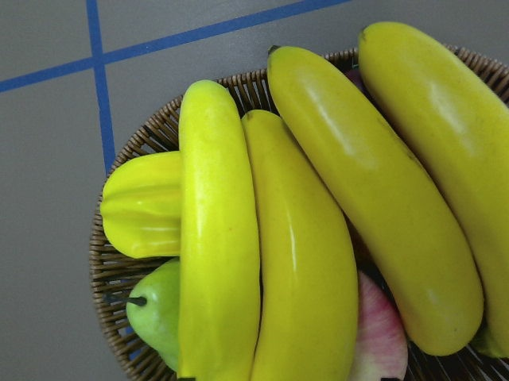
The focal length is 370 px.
**Someone wants to drag the banana at pixel x=382, y=188 to the basket at pixel x=115, y=273. Do they drag it right or left in the picture?**
left

**is the banana at pixel x=382, y=188 closer to the camera than the basket at pixel x=115, y=273 or farther? one word please**
closer

**Does the banana at pixel x=382, y=188 have a width above 5.9 cm?**
No.

**Measured from the basket at pixel x=115, y=273, is the banana at pixel x=382, y=188 up or down in the camera frame?**
up

